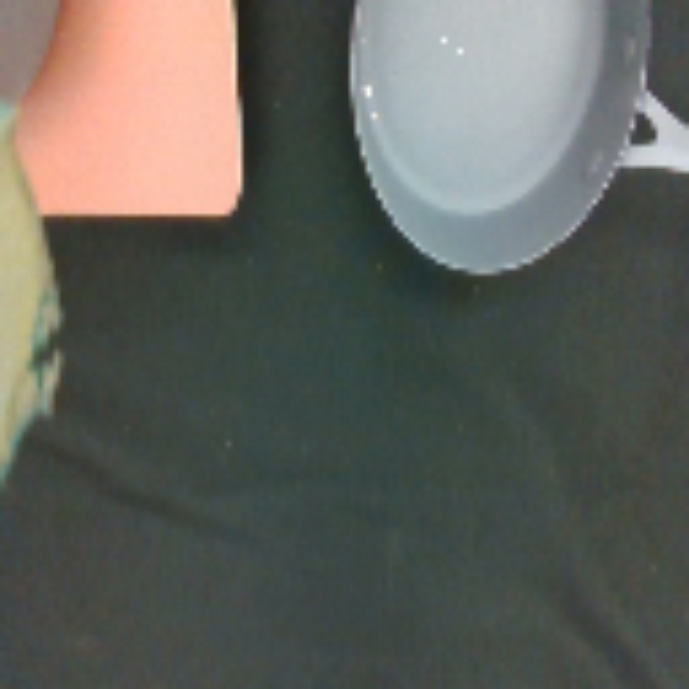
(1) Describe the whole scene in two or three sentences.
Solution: A grey pan with a light handle and a flat salmon-pink object lie on a dark, slightly wrinkled cloth, both cut off by the top of the photo. At the left edge are part of a yellowish-green item with a ragged teal edge and part of a grey object in the corner. The lower part of the cloth is mostly empty.
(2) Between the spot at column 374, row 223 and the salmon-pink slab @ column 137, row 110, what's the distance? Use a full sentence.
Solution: The Euclidean distance from the spot at column 374, row 223 to the salmon-pink slab @ column 137, row 110 measures 4.3 in.
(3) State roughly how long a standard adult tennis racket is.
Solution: A standard adult tennis racket is about 27 inches (69 cm) long.
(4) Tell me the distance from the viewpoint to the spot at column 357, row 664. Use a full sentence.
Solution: The camera sees the spot at column 357, row 664 at a depth of 15.4 in.
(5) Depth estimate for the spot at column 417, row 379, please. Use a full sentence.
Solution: The camera depth at the spot at column 417, row 379 is 13.2 in.
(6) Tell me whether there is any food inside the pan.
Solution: No, the visible part of the pan is empty.
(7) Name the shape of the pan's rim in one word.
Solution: Round
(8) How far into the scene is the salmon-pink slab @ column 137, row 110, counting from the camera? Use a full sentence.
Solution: The photo places the salmon-pink slab @ column 137, row 110 at a depth of 10.3 in.
